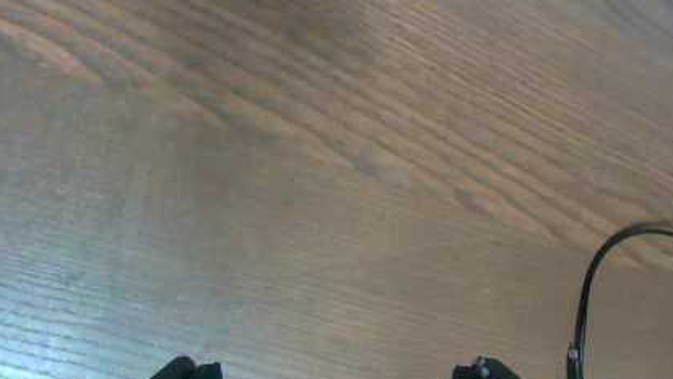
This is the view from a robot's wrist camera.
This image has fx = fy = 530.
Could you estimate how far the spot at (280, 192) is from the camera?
336 mm
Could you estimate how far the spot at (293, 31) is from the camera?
341 mm
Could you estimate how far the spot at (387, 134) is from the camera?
364 mm
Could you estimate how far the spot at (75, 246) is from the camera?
292 mm
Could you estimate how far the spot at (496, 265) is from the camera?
395 mm
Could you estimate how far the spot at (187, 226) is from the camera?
314 mm
